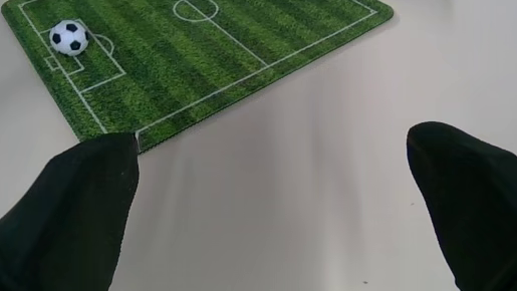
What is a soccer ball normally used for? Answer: It is normally kicked around in a game of soccer.
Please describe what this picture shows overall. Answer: A green mat printed like a soccer field lies on a plain white surface, with a small black and white ball on it near one end. Two dark gripper fingers reach in from the lower left and right edges of the picture.
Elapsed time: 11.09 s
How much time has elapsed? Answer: The elapsed time is 11.09 s.
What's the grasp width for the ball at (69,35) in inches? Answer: 0.9 inches
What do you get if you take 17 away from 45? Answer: You get 28.
